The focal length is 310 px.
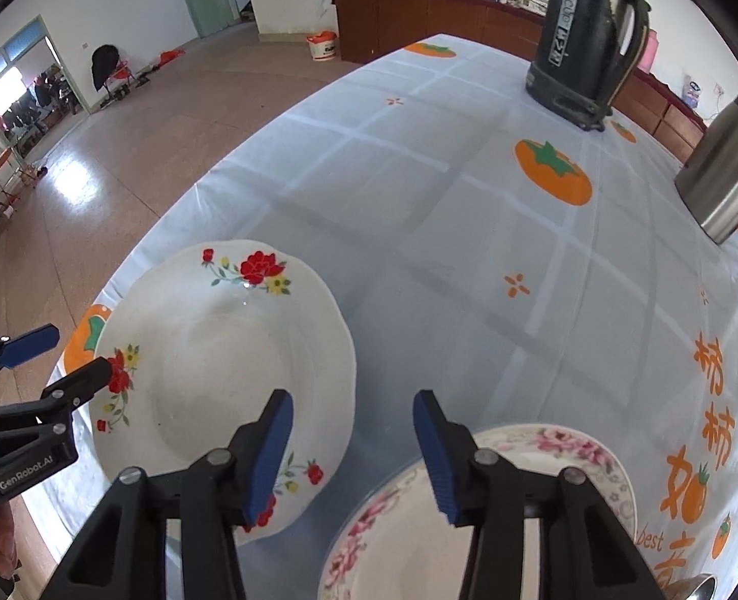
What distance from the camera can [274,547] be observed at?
0.13m

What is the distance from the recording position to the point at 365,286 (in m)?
0.20

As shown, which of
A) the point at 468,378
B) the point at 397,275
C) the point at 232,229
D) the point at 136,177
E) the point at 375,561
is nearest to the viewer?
the point at 375,561

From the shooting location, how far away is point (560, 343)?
176 millimetres

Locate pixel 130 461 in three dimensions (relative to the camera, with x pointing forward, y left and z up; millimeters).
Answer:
(128, 144, -96)

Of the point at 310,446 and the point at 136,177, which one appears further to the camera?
the point at 136,177

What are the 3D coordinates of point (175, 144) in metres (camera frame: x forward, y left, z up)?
(1.707, 1.349, 1.144)

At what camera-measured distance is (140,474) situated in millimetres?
58

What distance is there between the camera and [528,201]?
229 mm

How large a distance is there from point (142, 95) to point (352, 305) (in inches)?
171.45

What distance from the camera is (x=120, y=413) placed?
142 mm

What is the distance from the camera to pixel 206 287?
18.1 centimetres

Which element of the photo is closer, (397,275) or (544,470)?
(544,470)

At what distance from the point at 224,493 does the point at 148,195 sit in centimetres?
205.2

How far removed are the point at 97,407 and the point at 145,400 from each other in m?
0.04

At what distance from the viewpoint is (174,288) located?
176 mm

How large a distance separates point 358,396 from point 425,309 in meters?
0.07

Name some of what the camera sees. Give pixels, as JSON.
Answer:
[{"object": "pink-flowered plate", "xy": [467, 531]}]
